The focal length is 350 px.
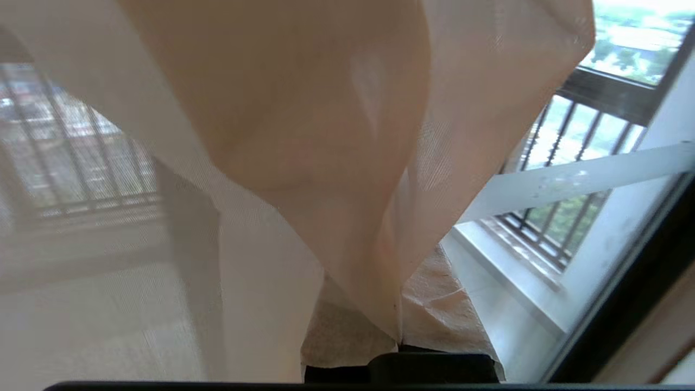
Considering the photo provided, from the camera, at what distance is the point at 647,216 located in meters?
0.71

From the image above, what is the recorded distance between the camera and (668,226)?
0.71 metres

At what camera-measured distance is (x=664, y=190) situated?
680 millimetres

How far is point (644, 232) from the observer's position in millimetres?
729
